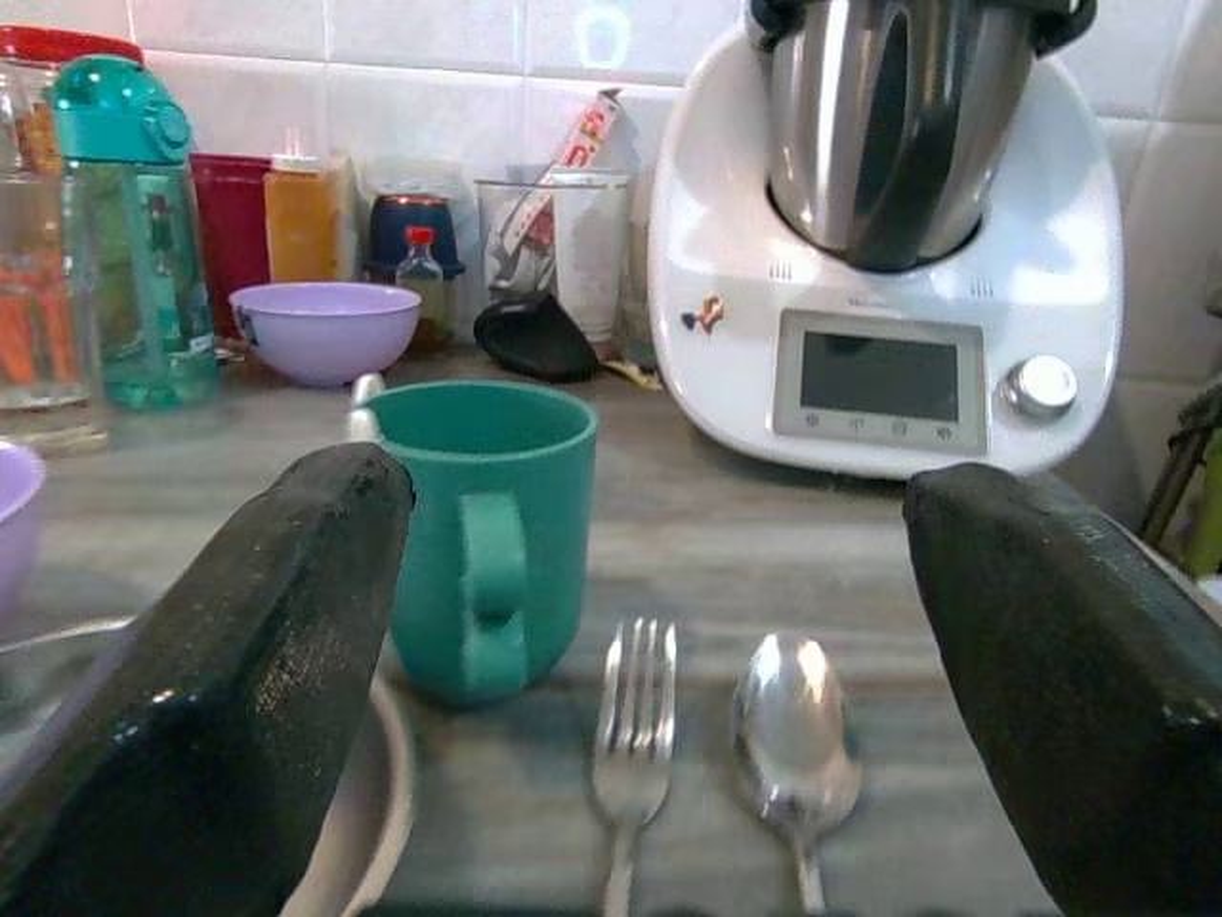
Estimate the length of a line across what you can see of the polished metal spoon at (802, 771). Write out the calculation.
Real span ≈ 3.4 cm
Edges: (743, 785), (853, 760)
Span in pixels = √((853 − 743)² + (785 − 760)²) = 113 px
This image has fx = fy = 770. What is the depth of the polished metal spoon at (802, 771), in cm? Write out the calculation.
Distance = focal length × real span ÷ span in pixels = 770 × 3.4 ÷ 113 = 23.2 cm
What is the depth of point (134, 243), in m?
0.472
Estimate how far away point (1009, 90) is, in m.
0.453
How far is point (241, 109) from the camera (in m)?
0.710
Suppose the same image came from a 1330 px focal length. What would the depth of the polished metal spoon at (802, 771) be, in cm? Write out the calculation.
Distance = focal length × real span ÷ span in pixels = 1330 × 3.4 ÷ 113 = 40.0 cm
